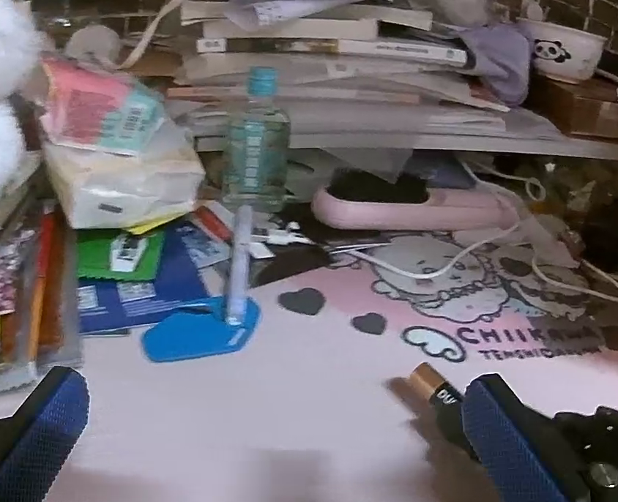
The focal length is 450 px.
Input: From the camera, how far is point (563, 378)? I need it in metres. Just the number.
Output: 0.243
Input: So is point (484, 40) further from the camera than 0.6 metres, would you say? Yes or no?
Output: no
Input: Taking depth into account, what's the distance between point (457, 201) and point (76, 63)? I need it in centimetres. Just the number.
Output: 32.3
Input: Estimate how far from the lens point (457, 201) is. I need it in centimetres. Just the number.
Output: 37.1
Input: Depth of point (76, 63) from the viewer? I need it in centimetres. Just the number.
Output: 27.3
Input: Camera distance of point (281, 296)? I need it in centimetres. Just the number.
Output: 27.6
